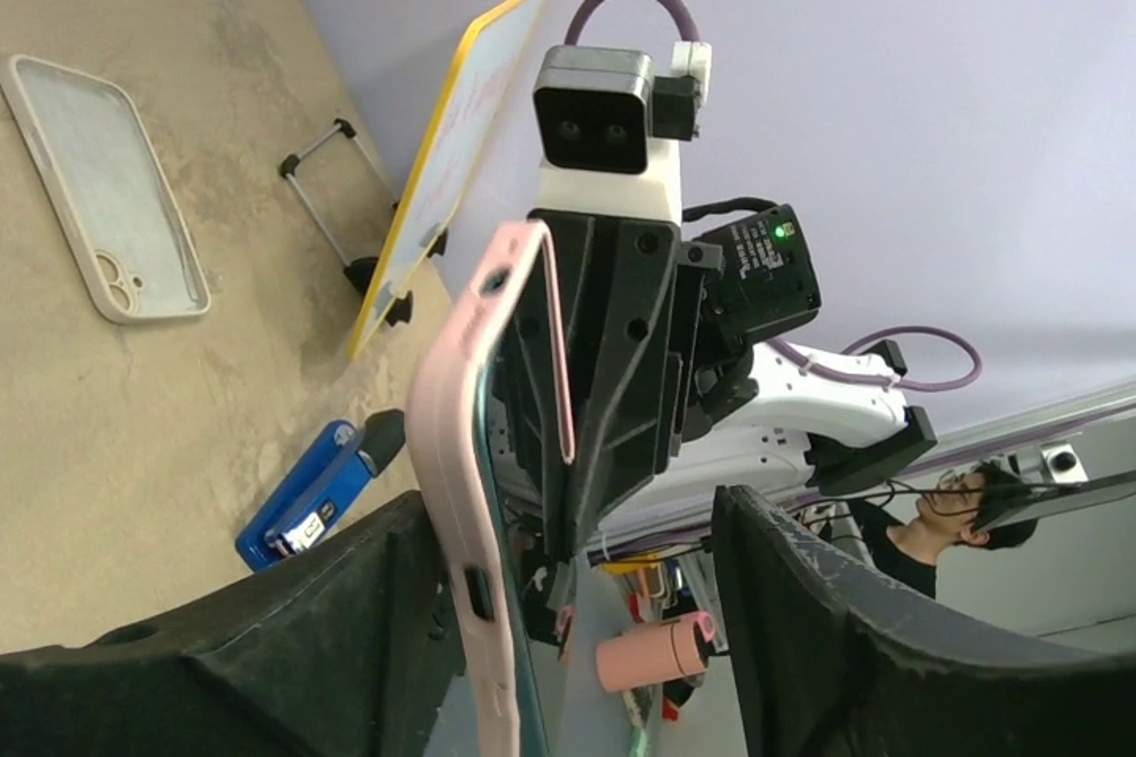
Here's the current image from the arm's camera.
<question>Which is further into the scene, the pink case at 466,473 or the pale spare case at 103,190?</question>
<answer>the pale spare case</answer>
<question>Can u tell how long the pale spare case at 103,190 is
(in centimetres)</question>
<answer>15.5 cm</answer>
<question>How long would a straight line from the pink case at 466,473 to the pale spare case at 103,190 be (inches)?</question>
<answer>16.1 in</answer>
